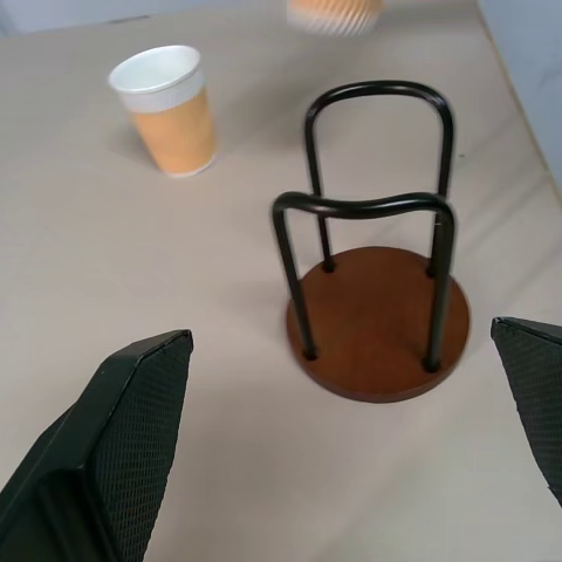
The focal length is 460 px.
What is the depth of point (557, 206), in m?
0.307
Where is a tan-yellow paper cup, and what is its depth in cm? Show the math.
Pixel: (160, 87)
Edges: (138, 130), (205, 91)
Size in pixels = √((205 − 138)² + (130 − 91)²) = 78 px
Real size ≈ 6.0 cm
Depth = focal length × real size / size in pixels = 460 × 6.0 / 78 = 35.4 cm
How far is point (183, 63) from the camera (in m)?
0.360
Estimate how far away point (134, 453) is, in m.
0.071
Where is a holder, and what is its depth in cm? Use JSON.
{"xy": [376, 286], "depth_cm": 27.7}
